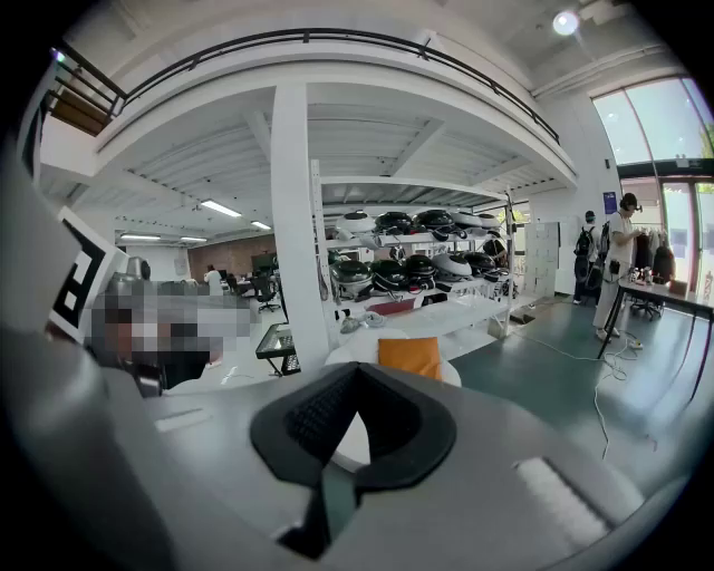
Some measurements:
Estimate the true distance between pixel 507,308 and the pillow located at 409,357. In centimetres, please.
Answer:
About 148.1 cm
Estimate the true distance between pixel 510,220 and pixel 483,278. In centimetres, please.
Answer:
About 73.8 cm
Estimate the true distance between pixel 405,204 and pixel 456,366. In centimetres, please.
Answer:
About 164.8 cm
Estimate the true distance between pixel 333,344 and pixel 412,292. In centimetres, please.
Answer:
About 68.4 cm
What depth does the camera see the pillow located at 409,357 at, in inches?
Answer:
About 36.6 in
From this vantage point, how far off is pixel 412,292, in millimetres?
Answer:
About 1207 mm
